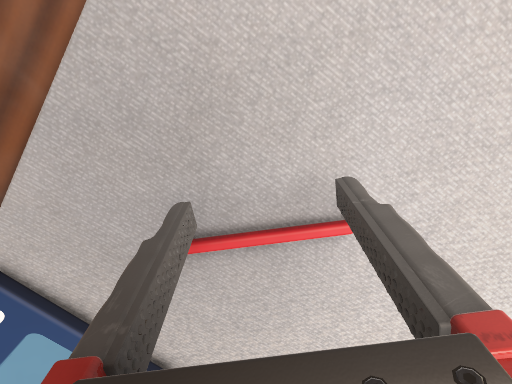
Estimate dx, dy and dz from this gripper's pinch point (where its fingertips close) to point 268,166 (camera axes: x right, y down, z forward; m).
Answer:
(0.004, -0.023, 0.030)

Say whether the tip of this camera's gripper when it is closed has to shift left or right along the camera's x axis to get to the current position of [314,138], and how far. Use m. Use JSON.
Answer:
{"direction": "right", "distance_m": 0.033}

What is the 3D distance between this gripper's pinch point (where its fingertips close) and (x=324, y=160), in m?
0.06

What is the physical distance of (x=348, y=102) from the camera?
18.2cm

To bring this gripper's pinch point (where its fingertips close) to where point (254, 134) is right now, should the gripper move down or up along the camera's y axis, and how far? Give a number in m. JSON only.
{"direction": "up", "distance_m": 0.043}

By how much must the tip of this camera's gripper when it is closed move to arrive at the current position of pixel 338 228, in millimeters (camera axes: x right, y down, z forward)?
(53, 19, 38)

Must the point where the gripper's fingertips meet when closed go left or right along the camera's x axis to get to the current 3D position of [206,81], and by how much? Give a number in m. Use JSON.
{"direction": "left", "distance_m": 0.034}

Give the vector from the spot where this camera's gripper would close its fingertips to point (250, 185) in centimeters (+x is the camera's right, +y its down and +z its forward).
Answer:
(-0.8, -1.1, 3.5)

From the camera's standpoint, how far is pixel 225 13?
0.533 feet

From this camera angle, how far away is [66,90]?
177 mm

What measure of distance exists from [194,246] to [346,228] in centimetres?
10.8

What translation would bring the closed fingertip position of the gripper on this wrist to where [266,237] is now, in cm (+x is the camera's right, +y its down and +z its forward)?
(0.3, 2.6, 4.1)

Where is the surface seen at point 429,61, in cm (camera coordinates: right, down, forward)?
(10.1, -7.6, 17.3)

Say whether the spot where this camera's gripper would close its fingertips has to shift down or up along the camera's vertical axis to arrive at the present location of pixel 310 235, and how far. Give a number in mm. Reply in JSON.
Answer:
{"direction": "down", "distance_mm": 24}

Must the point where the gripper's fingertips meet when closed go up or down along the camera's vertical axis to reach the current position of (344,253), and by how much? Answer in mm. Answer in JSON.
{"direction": "down", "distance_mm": 41}

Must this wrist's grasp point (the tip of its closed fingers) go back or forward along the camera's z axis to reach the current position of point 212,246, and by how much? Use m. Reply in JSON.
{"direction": "forward", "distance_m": 0.043}

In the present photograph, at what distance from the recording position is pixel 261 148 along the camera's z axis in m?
0.19

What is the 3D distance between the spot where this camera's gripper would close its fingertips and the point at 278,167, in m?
0.04
